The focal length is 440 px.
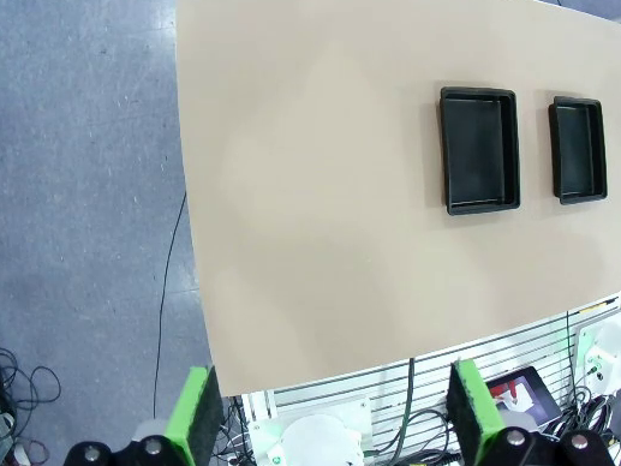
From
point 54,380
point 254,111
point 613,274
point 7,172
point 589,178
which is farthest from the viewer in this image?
point 54,380

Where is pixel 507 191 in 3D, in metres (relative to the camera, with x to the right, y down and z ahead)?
(0.317, -0.068, 0.649)

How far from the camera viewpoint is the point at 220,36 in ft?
1.724

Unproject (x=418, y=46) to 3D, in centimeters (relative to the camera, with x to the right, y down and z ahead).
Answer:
(15.8, -28.0, 59.2)

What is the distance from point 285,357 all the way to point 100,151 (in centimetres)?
106.3

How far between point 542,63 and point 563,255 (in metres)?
0.356

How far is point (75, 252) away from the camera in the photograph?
1328 mm

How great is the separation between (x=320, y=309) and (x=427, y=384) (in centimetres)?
37.8

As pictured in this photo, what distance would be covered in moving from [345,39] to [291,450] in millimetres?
690

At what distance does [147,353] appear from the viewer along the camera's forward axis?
1.431m

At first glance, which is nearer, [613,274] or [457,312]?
[457,312]

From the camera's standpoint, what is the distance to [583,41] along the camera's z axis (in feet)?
2.197

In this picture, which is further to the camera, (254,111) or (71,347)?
(71,347)

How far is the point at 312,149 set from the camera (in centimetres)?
57.6

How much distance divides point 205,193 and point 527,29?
605 mm

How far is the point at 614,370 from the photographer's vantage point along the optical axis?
86.3 cm

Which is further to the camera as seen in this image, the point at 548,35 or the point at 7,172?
the point at 7,172

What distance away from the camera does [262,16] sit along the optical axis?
1.754ft

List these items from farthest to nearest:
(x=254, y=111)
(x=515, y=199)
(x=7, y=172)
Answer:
(x=7, y=172) > (x=515, y=199) > (x=254, y=111)

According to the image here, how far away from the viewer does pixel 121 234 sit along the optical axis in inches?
53.58

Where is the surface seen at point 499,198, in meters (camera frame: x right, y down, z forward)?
(0.305, -0.057, 0.657)

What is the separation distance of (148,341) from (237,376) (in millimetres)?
974

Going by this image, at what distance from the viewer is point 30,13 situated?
1157mm
